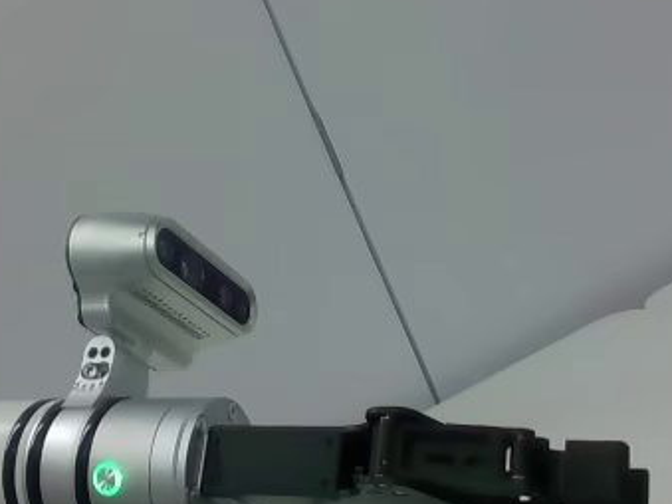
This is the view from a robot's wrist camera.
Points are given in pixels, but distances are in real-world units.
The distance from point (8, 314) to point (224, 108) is 20.4 centimeters.
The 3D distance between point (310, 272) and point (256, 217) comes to 5.7 centimeters.
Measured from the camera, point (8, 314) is 80.3 centimeters away.
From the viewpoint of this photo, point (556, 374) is 84.4 centimeters away.
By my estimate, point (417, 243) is 88.2 centimeters from the camera.
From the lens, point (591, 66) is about 90.4 centimeters away.
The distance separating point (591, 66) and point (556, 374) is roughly 23.2 centimeters.
